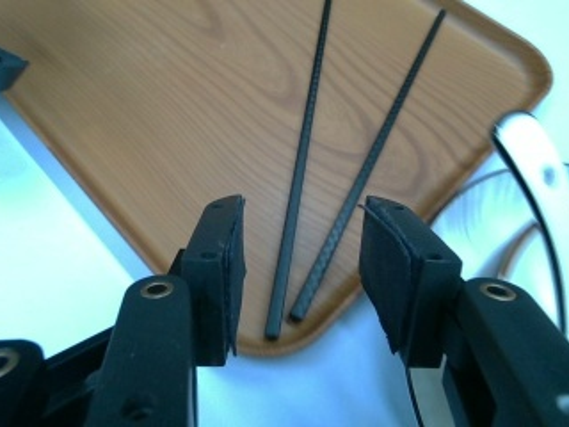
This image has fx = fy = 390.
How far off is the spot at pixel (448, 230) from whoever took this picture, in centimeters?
~17.1 cm
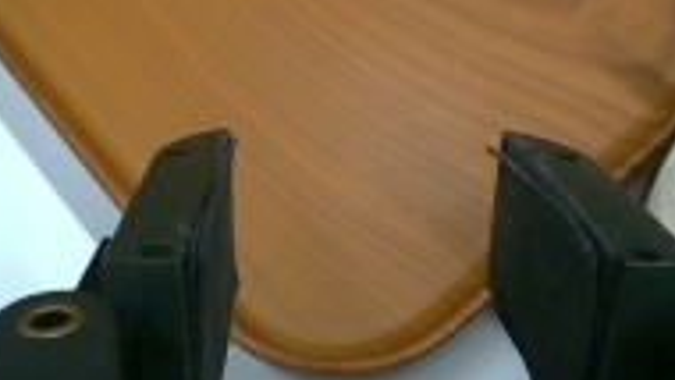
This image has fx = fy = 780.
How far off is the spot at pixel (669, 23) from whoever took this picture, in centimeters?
~19.9 cm
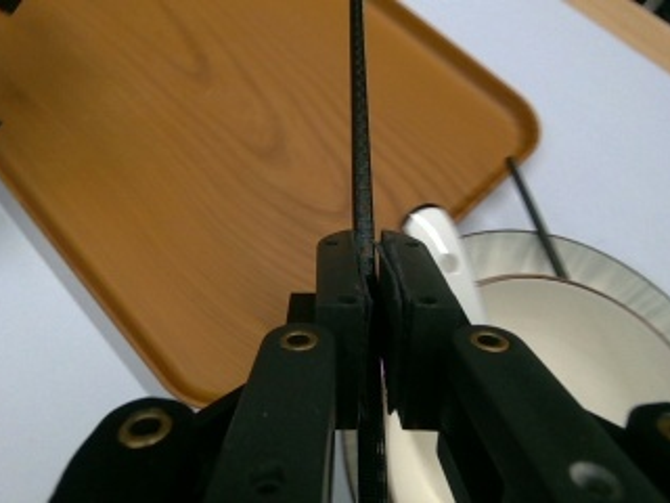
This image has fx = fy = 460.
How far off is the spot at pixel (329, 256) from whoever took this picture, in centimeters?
~9.0 cm
